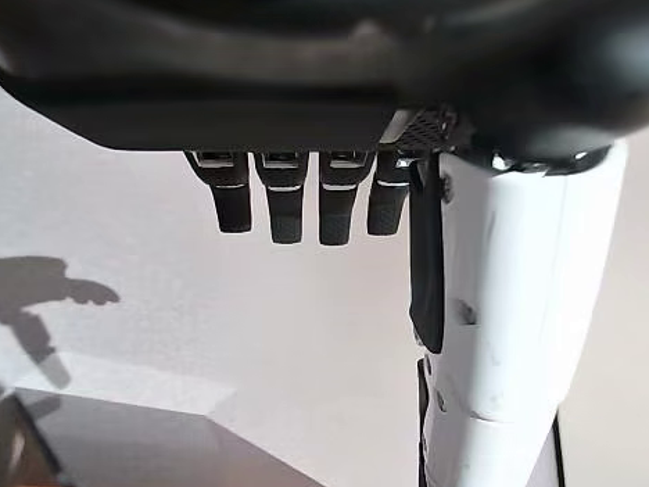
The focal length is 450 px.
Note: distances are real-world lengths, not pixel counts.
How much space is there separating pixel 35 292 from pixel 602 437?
1.693 metres

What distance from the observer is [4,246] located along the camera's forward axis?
56.9cm

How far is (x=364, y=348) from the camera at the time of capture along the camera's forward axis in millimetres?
1010

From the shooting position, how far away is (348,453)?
0.914 meters

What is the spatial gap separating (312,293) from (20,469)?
22.24 inches

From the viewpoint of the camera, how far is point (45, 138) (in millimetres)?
634

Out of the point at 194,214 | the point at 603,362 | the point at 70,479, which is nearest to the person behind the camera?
the point at 70,479

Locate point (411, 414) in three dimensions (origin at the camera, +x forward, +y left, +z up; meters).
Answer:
(1.083, -0.213, -0.425)

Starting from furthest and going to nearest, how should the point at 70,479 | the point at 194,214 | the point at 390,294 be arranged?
the point at 390,294, the point at 194,214, the point at 70,479

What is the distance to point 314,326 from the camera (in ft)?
3.015

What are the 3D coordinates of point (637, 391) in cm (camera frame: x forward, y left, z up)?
(142.4, -100.2, -47.9)

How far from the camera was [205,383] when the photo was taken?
2.384 ft

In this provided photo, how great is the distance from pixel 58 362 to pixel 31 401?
0.295 ft

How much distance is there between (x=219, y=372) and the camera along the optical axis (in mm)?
748

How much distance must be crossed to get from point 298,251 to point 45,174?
472mm

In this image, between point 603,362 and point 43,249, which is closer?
point 43,249

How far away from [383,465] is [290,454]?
276 millimetres

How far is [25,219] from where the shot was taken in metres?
0.592

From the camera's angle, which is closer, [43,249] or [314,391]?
[43,249]

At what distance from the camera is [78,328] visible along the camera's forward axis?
608 mm

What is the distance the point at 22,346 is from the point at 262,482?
0.368 metres

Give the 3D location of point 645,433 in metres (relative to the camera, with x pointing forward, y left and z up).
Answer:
(1.389, -1.011, -0.601)
